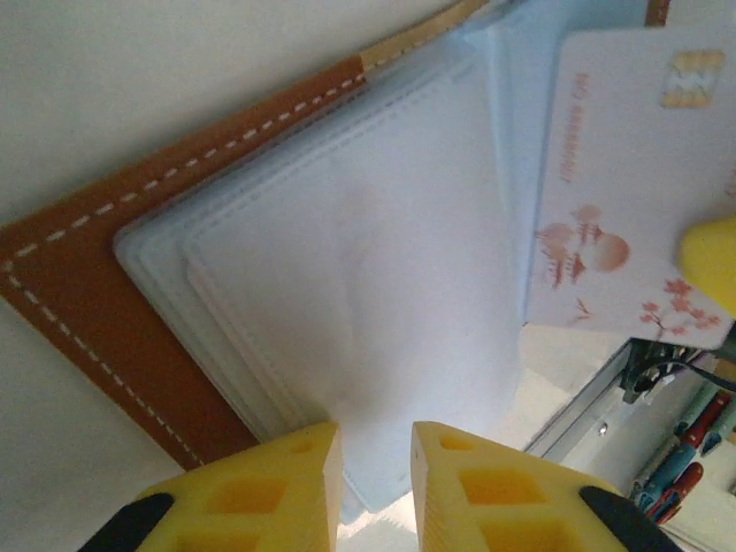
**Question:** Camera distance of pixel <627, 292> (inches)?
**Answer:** I'd estimate 5.1 in.

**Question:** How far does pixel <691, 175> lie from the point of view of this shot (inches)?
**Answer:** Maybe 4.2 in.

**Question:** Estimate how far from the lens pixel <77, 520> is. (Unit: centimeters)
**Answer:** That's 7.7 cm.

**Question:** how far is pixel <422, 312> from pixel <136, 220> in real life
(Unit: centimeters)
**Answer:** Around 6.0 cm.

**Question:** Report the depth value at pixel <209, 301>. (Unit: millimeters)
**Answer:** 68 mm or so.

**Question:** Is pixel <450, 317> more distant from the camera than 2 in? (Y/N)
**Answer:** Y

